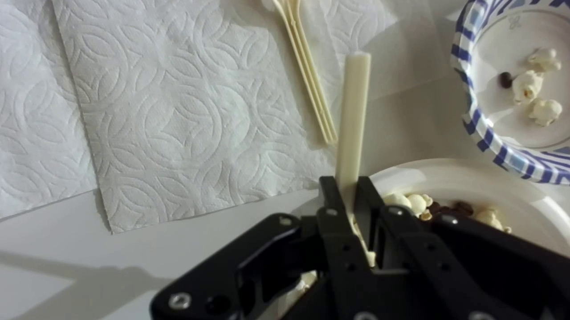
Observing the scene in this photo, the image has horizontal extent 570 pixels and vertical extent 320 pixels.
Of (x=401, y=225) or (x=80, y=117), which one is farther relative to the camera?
(x=80, y=117)

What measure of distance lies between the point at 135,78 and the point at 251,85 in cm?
7.9

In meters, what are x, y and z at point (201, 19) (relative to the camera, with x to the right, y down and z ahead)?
(-0.059, -0.098, 0.224)

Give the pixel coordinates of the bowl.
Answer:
(494, 111)

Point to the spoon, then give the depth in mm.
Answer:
(354, 116), 146 mm

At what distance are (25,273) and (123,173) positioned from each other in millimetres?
98

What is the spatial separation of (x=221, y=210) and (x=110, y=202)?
0.075 metres

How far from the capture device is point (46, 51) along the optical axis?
8.75 inches

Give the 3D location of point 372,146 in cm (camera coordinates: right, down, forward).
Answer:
(6.0, -1.1, 23.0)

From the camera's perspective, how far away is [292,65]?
22.6 cm

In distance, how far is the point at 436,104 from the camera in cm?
23.1

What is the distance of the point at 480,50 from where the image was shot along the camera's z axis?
232 mm

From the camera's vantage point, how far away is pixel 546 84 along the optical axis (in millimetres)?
233

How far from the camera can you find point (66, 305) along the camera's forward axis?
227 mm

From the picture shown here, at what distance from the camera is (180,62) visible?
224 millimetres

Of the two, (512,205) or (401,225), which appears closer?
(401,225)

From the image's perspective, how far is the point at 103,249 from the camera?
0.227m

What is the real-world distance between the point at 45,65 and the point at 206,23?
11.3cm
